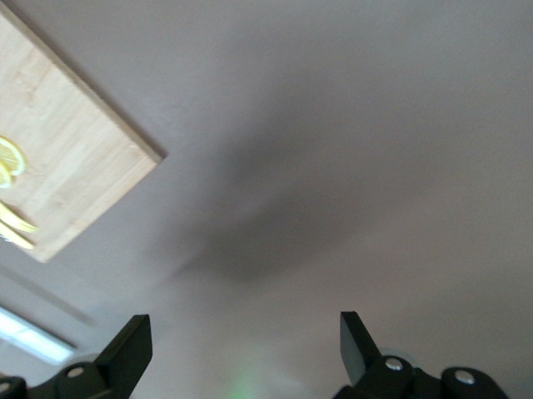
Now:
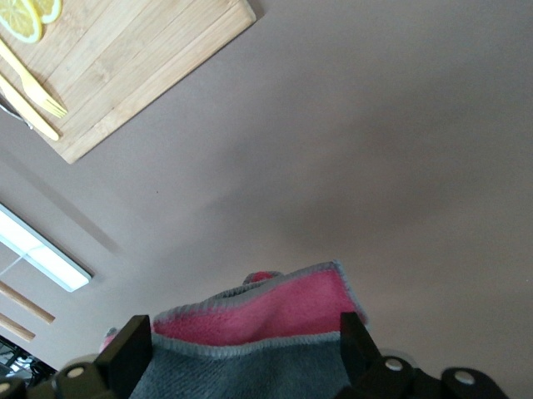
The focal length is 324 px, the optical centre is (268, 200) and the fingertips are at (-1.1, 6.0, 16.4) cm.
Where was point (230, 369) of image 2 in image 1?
out of view
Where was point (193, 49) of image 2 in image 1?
[122, 182]
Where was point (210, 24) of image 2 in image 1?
[130, 168]
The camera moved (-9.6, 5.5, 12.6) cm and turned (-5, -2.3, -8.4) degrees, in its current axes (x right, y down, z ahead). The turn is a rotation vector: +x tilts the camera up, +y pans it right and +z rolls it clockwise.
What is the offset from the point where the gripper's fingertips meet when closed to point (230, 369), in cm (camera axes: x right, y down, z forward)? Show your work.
Same point in image 1: out of view, so can't triangulate
Estimated depth ≈ 14.7 cm
Right of the camera ≈ -1.8 cm
Down from the camera ≈ 7.8 cm
From the fingertips = (right, down, depth) - fingertips = (-1.8, 7.8, 14.7) - (-1.1, 6.0, 16.4) = (-0.7, 1.8, -1.7) cm
Is that point where the fingertips would close? maybe
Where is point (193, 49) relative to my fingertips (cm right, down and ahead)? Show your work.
Same point in image 1: (122, 182)
Lens distortion: small
Without the rotation = (122, 182) rotated by (5, 2.3, 8.4) degrees = (142, 134)
Shift in y = 134 - 49 = 85 px
Pixels from centre = 134 - 200 = -66 px
Depth = (focal length · move down - pixels from centre · move ahead) / shift = (324 · 5.5 - (-66) · 12.6) / 85 = (1782 - (-831.6)) / 85 = 2613.6 / 85 = 30.7 cm
Right of the camera ≈ -7.2 cm
Down from the camera ≈ -14.5 cm
From the fingertips = (right, down, depth) - fingertips = (-7.2, -14.5, 30.7) - (-1.1, 6.0, 16.4) = (-6.1, -20.5, 14.3) cm
Is that point where the fingertips would close? no
